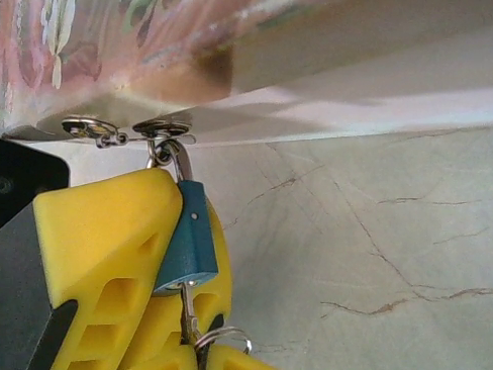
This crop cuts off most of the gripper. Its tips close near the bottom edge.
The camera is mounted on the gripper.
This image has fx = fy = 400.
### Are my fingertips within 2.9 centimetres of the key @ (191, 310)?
yes

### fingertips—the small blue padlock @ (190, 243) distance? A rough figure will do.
I'd put it at 0.03 metres.

